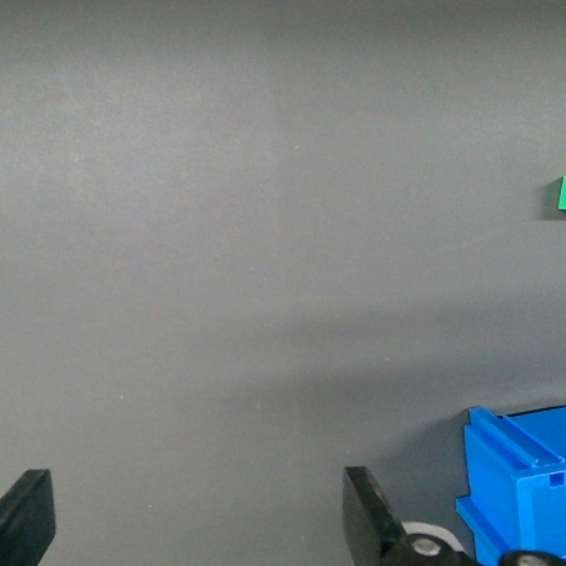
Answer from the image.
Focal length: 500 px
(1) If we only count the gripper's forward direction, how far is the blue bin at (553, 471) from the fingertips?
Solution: 10.3 in
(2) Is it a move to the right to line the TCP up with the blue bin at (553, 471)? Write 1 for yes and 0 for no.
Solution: 1
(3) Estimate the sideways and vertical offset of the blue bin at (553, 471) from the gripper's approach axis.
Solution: 11.5 in right / 3.9 in down
